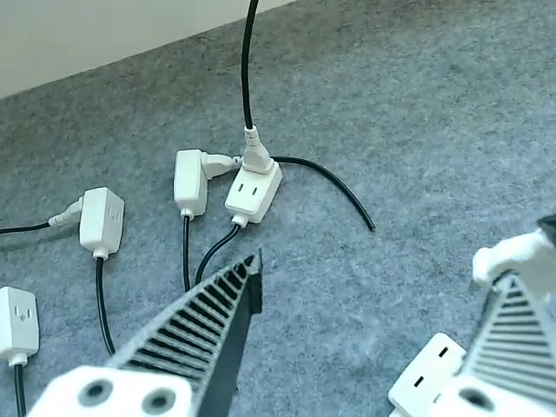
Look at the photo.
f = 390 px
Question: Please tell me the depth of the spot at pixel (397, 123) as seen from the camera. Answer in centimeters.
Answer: About 32.6 cm

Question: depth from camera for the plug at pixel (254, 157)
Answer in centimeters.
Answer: About 29.1 cm

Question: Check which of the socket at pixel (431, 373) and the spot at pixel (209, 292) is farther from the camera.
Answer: The socket at pixel (431, 373)

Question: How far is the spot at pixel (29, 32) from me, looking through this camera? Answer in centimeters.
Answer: About 39.6 cm

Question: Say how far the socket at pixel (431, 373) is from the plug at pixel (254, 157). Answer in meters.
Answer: About 0.179 m

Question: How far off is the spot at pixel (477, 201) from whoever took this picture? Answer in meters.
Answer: About 0.279 m

